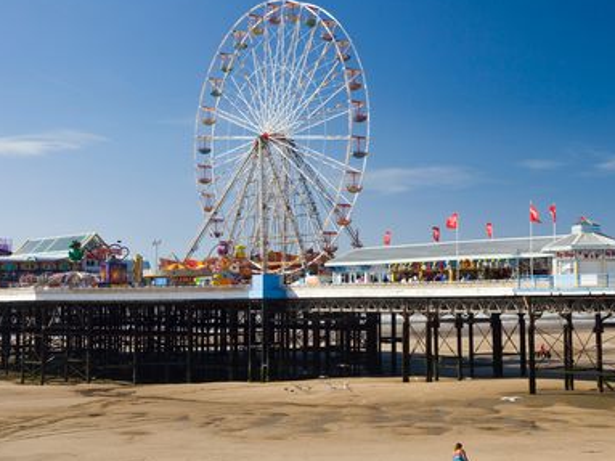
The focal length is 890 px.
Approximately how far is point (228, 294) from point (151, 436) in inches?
912

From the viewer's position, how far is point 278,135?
65.6 metres

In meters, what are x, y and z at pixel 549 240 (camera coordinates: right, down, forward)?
(15.90, 0.65, 57.20)

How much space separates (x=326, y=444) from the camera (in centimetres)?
3210

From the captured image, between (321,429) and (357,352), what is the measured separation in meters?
27.0

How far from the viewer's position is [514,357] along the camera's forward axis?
70.1m

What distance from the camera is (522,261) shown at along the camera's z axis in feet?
189

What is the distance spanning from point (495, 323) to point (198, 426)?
24423 mm

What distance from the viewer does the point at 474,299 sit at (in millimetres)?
48625

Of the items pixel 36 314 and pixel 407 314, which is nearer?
pixel 407 314

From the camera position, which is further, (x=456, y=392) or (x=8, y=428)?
(x=456, y=392)

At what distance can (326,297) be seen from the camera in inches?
2181

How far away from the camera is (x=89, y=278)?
67.6 m

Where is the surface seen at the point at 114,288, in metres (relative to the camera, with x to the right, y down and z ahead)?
(-13.23, 3.97, 62.68)

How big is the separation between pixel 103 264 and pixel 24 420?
31293 millimetres

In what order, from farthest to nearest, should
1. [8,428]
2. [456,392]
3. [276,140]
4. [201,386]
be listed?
[276,140]
[201,386]
[456,392]
[8,428]

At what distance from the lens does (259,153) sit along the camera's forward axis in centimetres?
6658

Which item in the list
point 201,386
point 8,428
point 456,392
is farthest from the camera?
point 201,386

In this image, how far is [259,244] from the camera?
6728 cm

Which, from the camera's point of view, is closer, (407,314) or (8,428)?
(8,428)

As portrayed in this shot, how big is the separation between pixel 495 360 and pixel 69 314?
30846 millimetres

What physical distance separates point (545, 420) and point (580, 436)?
424 cm

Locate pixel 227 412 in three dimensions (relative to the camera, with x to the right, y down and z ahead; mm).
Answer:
(-3740, 8525, 42442)
